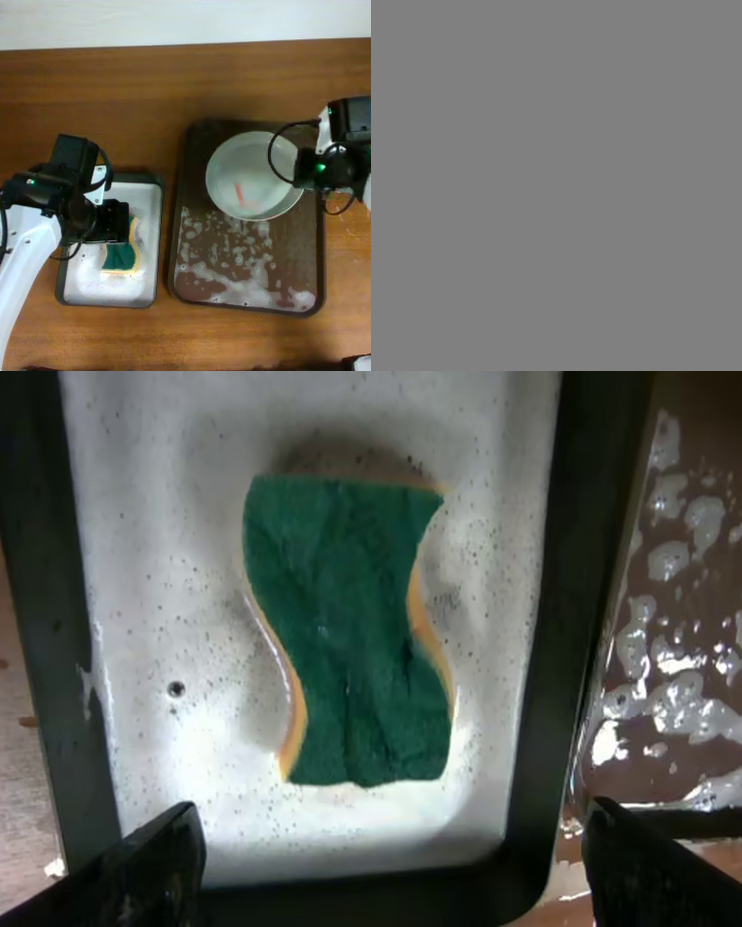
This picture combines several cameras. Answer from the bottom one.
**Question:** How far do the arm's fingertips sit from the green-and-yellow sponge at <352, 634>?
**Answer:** The gap from the gripper tips to the green-and-yellow sponge at <352, 634> is around 9.2 cm.

